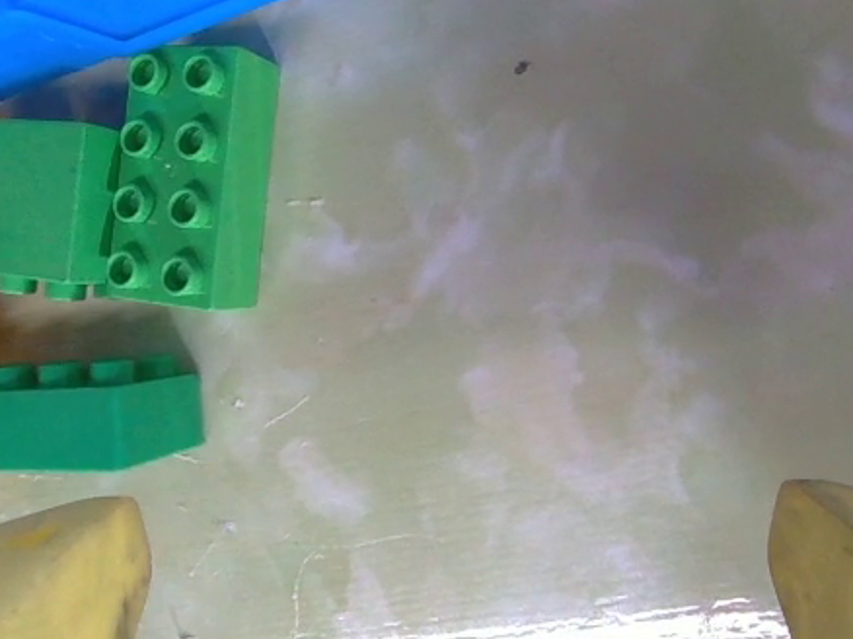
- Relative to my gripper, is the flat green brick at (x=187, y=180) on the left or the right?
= left
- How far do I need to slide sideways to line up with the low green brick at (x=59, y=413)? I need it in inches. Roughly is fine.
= 4 left
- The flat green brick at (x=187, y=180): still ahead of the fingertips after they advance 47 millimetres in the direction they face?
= yes
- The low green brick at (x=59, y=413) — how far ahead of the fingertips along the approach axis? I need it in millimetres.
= 72
